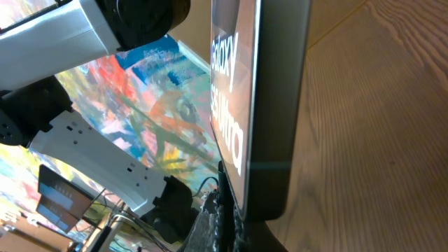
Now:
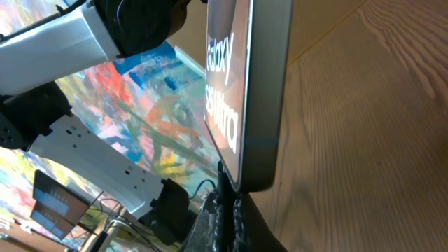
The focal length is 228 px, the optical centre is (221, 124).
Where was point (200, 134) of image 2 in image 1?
[203, 129]
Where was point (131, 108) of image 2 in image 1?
[134, 104]
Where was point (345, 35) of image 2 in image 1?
[354, 29]
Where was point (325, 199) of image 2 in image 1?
[334, 199]
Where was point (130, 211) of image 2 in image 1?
[132, 209]
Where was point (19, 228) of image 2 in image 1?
[25, 221]
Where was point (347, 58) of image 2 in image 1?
[356, 53]
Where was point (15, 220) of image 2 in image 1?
[21, 213]
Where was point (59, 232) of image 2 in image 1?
[65, 225]
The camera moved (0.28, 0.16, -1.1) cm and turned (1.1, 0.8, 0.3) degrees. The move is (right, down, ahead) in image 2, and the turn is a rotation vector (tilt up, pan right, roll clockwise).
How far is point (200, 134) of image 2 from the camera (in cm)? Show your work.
Same point in image 1: (203, 129)
Lens distortion: small
Without the rotation = (203, 129) rotated by (-1.1, -0.8, -0.3) degrees = (200, 133)
Parallax in y = 133 - 134 = -1 px, too small to triangulate
Depth ≈ 109.5 cm
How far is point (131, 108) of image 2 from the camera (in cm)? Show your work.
Same point in image 1: (134, 104)
Lens distortion: small
Without the rotation = (134, 104) rotated by (-1.1, -0.8, -0.3) degrees = (130, 109)
Parallax in x = 130 - 131 = -1 px, too small to triangulate
Depth ≈ 109.8 cm
